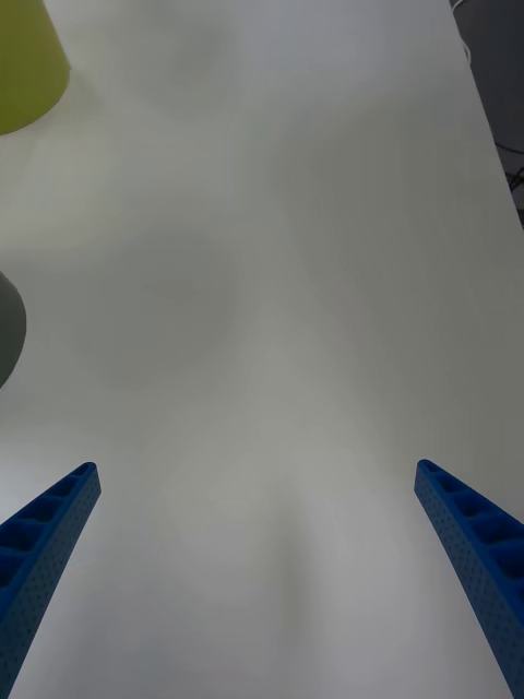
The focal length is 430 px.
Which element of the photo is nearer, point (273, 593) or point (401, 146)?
point (273, 593)

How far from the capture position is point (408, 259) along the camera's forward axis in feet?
1.242

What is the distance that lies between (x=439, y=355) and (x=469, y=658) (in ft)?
0.677

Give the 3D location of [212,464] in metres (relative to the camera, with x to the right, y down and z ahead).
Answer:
(-0.037, 0.086, 0.326)

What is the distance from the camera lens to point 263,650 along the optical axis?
0.920ft

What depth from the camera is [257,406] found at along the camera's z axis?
0.340 meters

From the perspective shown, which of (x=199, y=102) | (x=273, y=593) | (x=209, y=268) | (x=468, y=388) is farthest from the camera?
(x=199, y=102)

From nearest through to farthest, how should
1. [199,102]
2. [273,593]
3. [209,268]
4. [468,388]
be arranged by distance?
[273,593], [468,388], [209,268], [199,102]

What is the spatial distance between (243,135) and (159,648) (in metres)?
0.456

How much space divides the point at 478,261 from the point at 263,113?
0.884ft

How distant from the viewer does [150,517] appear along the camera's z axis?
0.316 metres

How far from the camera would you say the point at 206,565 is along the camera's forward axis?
0.301m

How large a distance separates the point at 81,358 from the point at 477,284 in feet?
1.132

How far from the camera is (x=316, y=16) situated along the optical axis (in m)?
0.505

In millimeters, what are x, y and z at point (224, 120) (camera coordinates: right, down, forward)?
(-38, -246, 455)

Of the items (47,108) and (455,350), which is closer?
(455,350)

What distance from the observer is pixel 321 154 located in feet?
1.405

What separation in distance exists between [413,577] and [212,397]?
7.59 inches

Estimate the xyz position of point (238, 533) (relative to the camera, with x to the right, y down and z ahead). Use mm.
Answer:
(-16, 130, 307)

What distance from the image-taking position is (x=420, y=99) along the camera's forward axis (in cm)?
44.6

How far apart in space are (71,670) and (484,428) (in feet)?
1.102

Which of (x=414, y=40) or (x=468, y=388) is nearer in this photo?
(x=468, y=388)

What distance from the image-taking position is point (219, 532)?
308 millimetres
